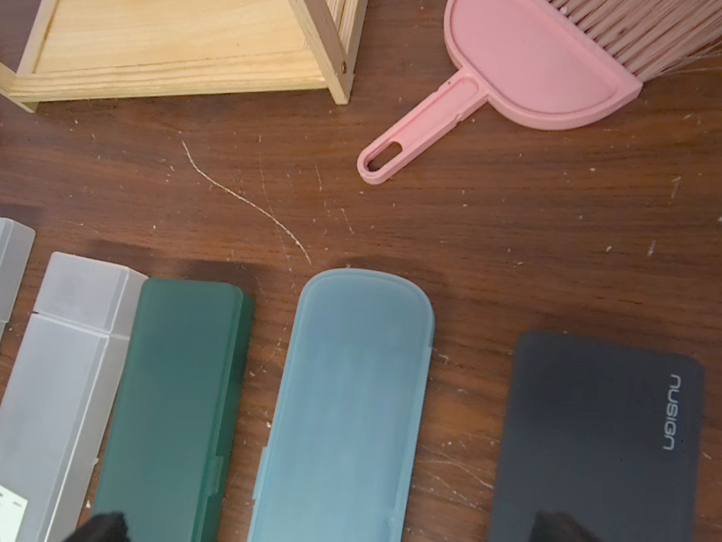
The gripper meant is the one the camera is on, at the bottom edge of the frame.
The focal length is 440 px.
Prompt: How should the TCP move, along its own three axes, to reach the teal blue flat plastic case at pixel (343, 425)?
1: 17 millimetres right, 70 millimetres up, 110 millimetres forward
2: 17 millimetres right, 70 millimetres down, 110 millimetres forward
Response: 2

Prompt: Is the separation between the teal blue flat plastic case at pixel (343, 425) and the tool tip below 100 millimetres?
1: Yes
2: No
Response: 2

